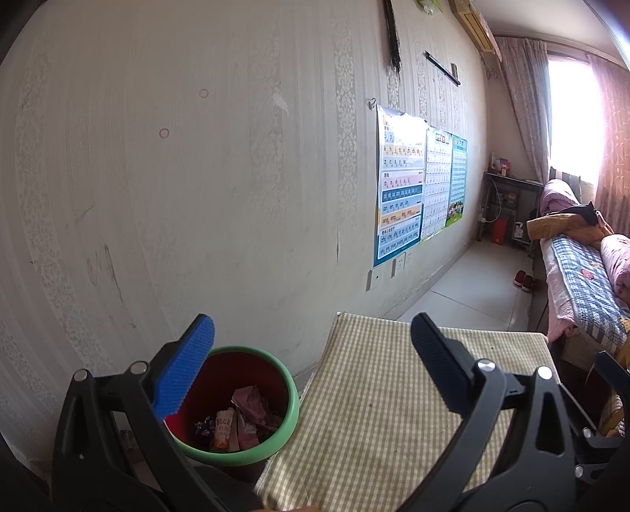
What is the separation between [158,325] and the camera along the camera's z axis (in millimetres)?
430

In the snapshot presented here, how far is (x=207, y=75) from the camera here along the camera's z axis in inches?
13.84

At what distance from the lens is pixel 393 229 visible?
92.1cm

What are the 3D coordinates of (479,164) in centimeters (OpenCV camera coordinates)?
(148.4, -74.8, 170.5)

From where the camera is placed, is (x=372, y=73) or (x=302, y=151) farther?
(x=372, y=73)

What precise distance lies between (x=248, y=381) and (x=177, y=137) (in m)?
0.492

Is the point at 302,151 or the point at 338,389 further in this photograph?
the point at 302,151

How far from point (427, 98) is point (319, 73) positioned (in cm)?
66.6

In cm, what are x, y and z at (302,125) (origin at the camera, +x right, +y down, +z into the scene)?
(-2.7, -29.2, 52.8)

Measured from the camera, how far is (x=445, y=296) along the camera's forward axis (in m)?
1.330

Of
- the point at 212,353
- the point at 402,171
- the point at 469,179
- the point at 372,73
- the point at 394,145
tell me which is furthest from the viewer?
the point at 469,179

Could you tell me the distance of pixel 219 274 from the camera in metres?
0.503

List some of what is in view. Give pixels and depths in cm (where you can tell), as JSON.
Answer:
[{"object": "bin", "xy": [289, 393], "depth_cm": 32.6}, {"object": "counter", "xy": [393, 413], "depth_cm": 30.5}, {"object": "bed", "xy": [583, 275]}]

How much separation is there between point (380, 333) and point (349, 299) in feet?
1.189

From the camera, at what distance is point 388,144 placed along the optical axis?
759 mm

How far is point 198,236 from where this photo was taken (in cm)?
45.0

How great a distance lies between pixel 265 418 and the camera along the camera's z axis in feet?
1.159

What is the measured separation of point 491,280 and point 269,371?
5.736ft
